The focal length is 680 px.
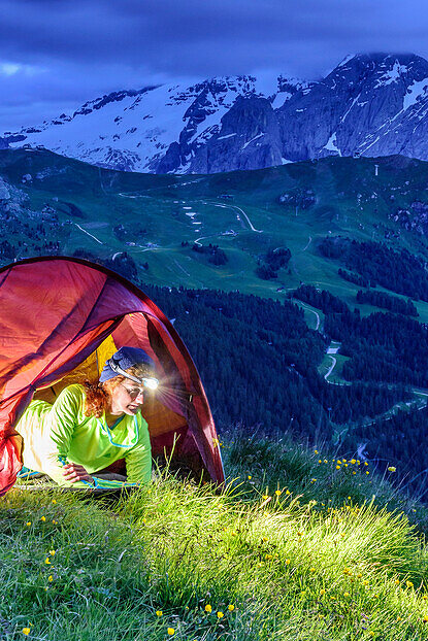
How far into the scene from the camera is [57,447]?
7.65m

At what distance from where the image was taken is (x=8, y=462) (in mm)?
7635

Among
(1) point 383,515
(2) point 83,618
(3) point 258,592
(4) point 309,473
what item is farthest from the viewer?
(4) point 309,473

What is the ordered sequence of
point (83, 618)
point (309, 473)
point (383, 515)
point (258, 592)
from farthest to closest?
point (309, 473) > point (383, 515) > point (258, 592) > point (83, 618)

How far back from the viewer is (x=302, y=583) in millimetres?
6359

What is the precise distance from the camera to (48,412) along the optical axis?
783 centimetres

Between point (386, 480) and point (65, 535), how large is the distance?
686 centimetres

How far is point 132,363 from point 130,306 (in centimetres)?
107

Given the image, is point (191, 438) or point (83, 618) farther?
point (191, 438)

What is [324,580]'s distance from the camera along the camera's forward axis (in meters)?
6.50

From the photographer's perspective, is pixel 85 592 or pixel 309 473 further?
pixel 309 473

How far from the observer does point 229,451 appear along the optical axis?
1117 centimetres

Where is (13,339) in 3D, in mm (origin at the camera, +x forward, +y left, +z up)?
(8496, 2566, -260)

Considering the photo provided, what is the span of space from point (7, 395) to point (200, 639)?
376 centimetres

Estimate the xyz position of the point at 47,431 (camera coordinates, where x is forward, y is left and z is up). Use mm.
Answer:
(7678, 1918, -1292)

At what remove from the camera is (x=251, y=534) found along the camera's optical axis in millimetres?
6909

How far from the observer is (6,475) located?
7.45m

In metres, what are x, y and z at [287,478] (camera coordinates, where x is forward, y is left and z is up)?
(10.41, -1.09, -2.42)

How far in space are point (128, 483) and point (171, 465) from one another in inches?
70.7

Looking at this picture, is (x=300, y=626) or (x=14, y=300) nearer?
(x=300, y=626)

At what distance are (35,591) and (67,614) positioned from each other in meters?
0.46

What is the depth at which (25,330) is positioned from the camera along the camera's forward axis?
855cm

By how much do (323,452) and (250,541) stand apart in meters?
5.71
